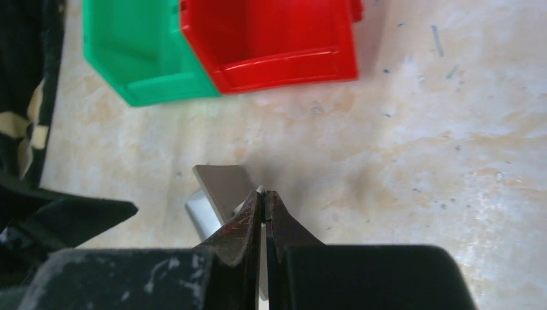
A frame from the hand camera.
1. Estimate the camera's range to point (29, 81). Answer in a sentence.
Its depth is about 41.0 cm.
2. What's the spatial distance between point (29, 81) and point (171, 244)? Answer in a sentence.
It comes to 33.7 cm.
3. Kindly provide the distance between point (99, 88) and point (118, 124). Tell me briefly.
Looks like 6.3 cm.
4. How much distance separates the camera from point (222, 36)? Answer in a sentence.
It's 23.1 cm away.
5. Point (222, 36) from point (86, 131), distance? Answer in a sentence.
I get 27.9 cm.
